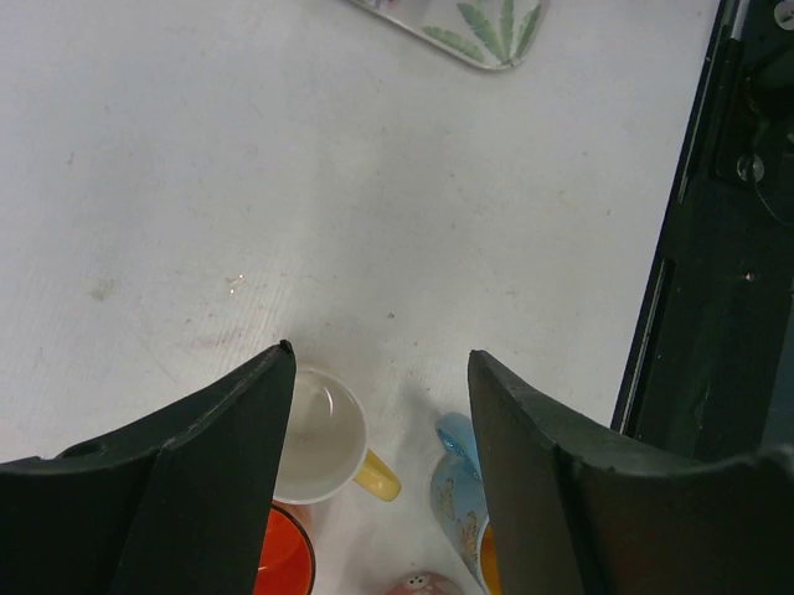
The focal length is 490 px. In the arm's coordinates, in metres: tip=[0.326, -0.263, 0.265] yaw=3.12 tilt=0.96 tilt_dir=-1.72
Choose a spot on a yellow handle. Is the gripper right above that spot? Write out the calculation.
Yellow handle: at (376, 477)
Going straight down, the gripper lands at: (337, 344)
Offset right in the picture ~ 0.021 m
Offset up in the picture ~ -0.082 m
Picture right, in the arm's axes = (cos(yaw), sin(yaw)) = (cos(3.12), sin(3.12)) = (-1.000, 0.022)
Picture up, in the arm's axes = (-sin(yaw), cos(yaw)) = (-0.022, -1.000)
Move = offset right * picture right + offset up * picture up = 0.021 * (-1.000, 0.022) + (-0.082) * (-0.022, -1.000) = (-0.019, 0.082) m
Goal = tip + move = (0.326, -0.263) + (-0.019, 0.082) = (0.307, -0.181) m
Distance to move = sqrt((-0.019)**2 + 0.082**2) = 0.084 m
Lined up (within 0.02 m)? 0.084 >= 0.02, so no
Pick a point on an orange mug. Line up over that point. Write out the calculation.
Orange mug: at (288, 567)
Going straight down, the gripper lands at: (337, 344)
Offset right in the picture ~ -0.035 m
Offset up in the picture ~ -0.159 m
Picture right, in the arm's axes = (cos(yaw), sin(yaw)) = (cos(3.12), sin(3.12)) = (-1.000, 0.022)
Picture up, in the arm's axes = (-sin(yaw), cos(yaw)) = (-0.022, -1.000)
Move = offset right * picture right + offset up * picture up = -0.035 * (-1.000, 0.022) + (-0.159) * (-0.022, -1.000) = (0.038, 0.158) m
Goal = tip + move = (0.326, -0.263) + (0.038, 0.158) = (0.364, -0.105) m
Distance to move = sqrt(0.038**2 + 0.158**2) = 0.163 m
Lined up before the move (within 0.02 m)? 0.163 >= 0.02, so no
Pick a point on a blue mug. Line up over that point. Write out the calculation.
Blue mug: at (459, 505)
Going straight down, the gripper lands at: (337, 344)
Offset right in the picture ~ 0.081 m
Offset up in the picture ~ -0.109 m
Picture right, in the arm's axes = (cos(yaw), sin(yaw)) = (cos(3.12), sin(3.12)) = (-1.000, 0.022)
Picture up, in the arm's axes = (-sin(yaw), cos(yaw)) = (-0.022, -1.000)
Move = offset right * picture right + offset up * picture up = 0.081 * (-1.000, 0.022) + (-0.109) * (-0.022, -1.000) = (-0.079, 0.111) m
Goal = tip + move = (0.326, -0.263) + (-0.079, 0.111) = (0.247, -0.152) m
Distance to move = sqrt((-0.079)**2 + 0.111**2) = 0.136 m
Lined up before the move (within 0.02 m)? 0.136 >= 0.02, so no
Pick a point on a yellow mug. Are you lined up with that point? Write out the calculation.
Yellow mug: at (326, 453)
Going straight down, the gripper lands at: (337, 344)
Offset right in the picture ~ -0.008 m
Offset up in the picture ~ -0.074 m
Picture right, in the arm's axes = (cos(yaw), sin(yaw)) = (cos(3.12), sin(3.12)) = (-1.000, 0.022)
Picture up, in the arm's axes = (-sin(yaw), cos(yaw)) = (-0.022, -1.000)
Move = offset right * picture right + offset up * picture up = -0.008 * (-1.000, 0.022) + (-0.074) * (-0.022, -1.000) = (0.010, 0.074) m
Goal = tip + move = (0.326, -0.263) + (0.010, 0.074) = (0.336, -0.189) m
Distance to move = sqrt(0.010**2 + 0.074**2) = 0.075 m
Lined up (within 0.02 m)? 0.075 >= 0.02, so no
